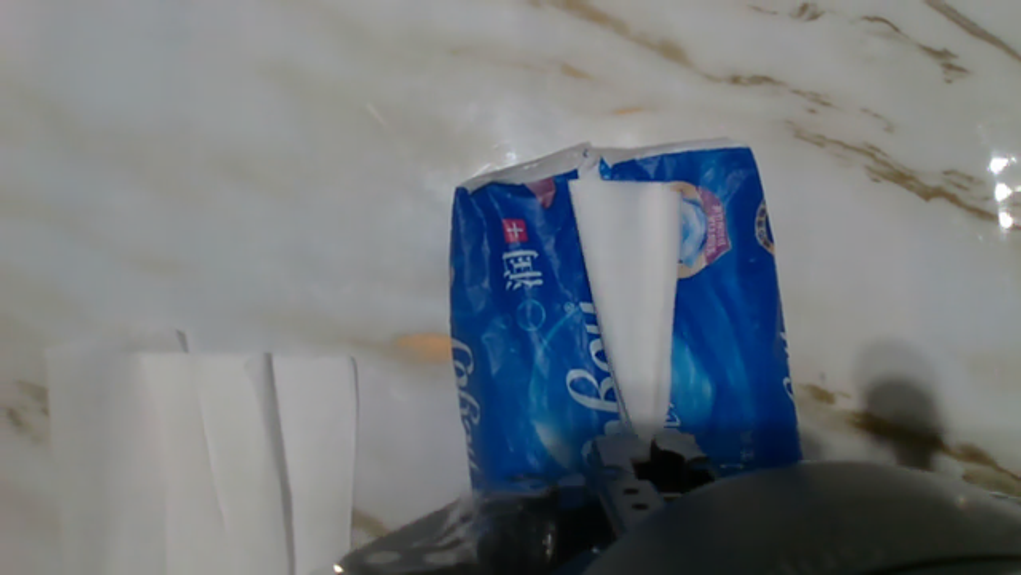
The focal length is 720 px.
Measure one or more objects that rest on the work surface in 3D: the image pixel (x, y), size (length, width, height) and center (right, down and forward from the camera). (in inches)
1. blue tissue pack: [532, 368], [4.1, 4.0, 1.8], [1.3, 0.4, 9.5] in

